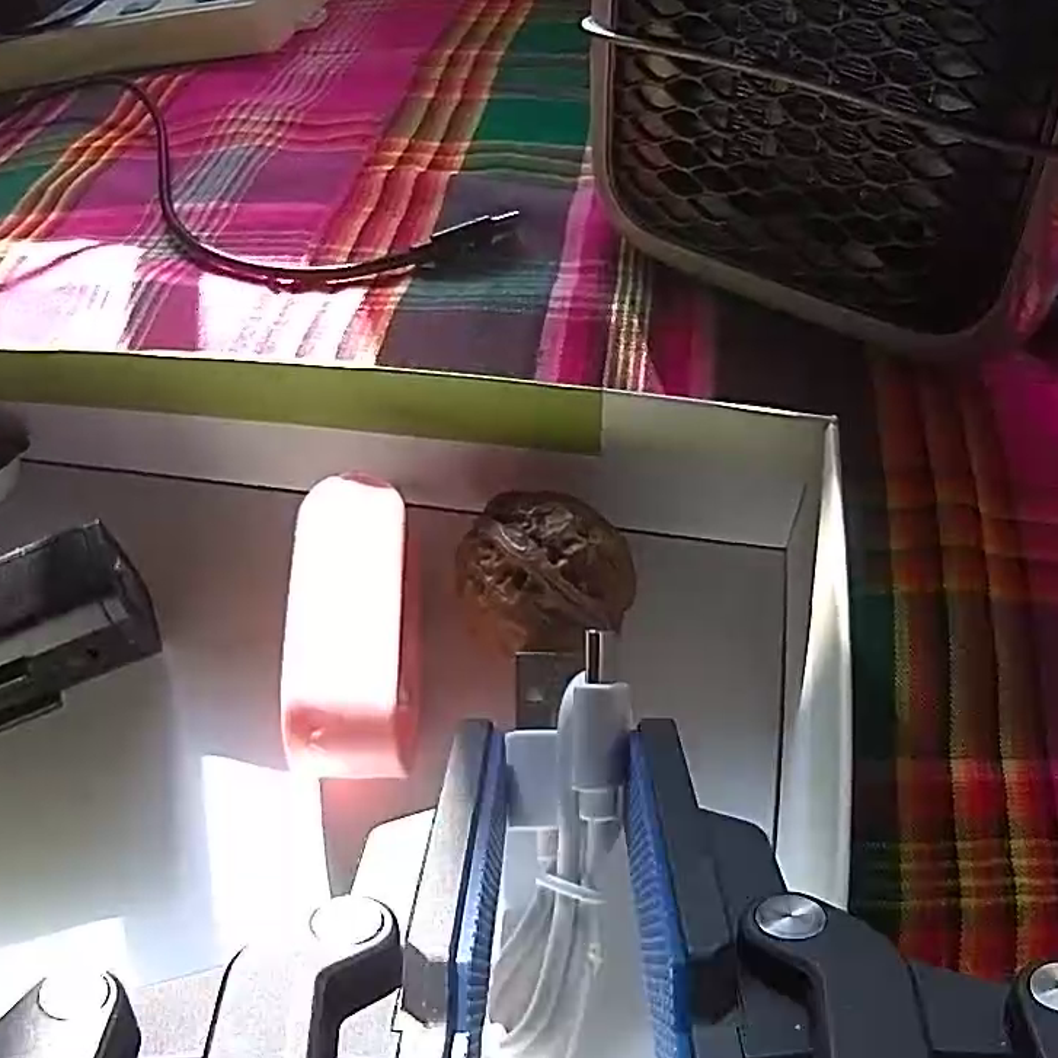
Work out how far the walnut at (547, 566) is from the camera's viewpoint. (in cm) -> 13.8
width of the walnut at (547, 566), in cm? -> 2.5
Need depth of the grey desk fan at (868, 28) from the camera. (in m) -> 0.143
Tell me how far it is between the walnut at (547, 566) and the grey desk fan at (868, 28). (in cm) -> 11.6
